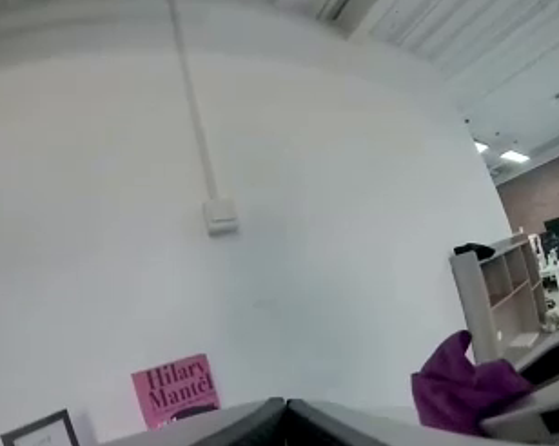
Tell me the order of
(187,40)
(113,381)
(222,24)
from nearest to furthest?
(113,381) < (187,40) < (222,24)

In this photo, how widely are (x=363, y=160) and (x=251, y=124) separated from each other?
1.550 ft

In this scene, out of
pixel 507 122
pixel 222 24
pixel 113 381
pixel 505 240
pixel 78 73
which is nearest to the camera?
pixel 113 381

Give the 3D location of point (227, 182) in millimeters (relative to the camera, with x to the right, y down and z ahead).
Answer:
(-152, -122, 810)

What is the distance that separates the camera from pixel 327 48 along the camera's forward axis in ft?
4.462

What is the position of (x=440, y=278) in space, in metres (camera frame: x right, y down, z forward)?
(0.680, 0.217, 1.044)

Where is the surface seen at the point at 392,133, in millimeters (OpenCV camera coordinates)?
(544, -448, 1278)

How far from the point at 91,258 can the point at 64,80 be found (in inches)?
24.59

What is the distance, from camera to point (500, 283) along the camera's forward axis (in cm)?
112.2

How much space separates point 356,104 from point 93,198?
1.138 metres

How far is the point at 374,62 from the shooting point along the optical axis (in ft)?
4.982

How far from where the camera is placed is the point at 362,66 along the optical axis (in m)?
1.431

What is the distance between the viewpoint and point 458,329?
993 mm

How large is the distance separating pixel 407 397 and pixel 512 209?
5693mm

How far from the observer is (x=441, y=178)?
133.8 centimetres

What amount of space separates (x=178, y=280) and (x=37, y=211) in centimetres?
41.4

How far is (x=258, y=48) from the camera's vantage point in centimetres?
112.8

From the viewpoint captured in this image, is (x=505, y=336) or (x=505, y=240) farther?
(x=505, y=240)

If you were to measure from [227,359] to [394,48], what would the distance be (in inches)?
87.03

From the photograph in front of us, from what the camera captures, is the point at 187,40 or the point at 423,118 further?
the point at 423,118

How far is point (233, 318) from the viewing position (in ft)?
2.167

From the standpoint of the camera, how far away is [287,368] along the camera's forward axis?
0.659 meters

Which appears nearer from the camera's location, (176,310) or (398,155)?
(176,310)
